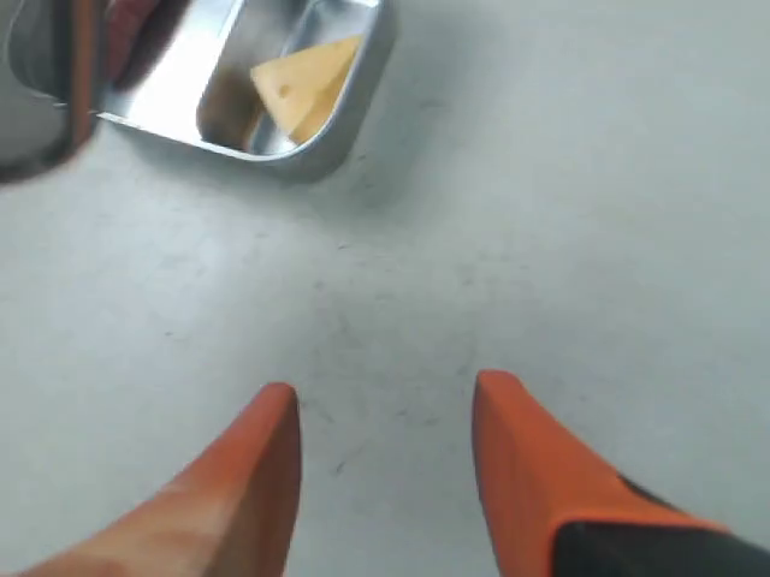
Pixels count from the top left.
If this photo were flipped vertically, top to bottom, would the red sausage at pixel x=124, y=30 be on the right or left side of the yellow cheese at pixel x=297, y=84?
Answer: Left
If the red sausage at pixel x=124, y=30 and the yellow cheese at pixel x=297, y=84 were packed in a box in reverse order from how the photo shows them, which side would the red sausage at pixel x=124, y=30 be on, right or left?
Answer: Right
